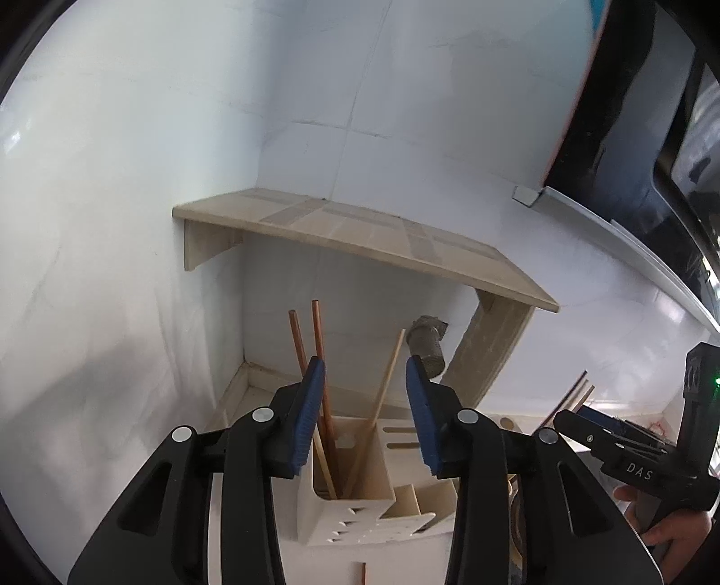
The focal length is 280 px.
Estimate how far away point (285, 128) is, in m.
0.253
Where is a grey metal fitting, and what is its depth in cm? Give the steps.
Pixel: (425, 344)
Opposite edges: (407, 345), (441, 348)
Size in the image = √((441 − 407)² + (348 − 345)²) = 34 px
Actual size ≈ 4.2 cm
Distance = focal length × actual size ÷ size in the image = 280 × 4.2 ÷ 34 = 34.6 cm
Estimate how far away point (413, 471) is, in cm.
21.0
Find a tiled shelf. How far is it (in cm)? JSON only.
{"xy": [360, 234], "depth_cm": 18.6}
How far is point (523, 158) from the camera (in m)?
0.245
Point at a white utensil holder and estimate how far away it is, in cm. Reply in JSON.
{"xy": [347, 518], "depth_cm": 16.1}
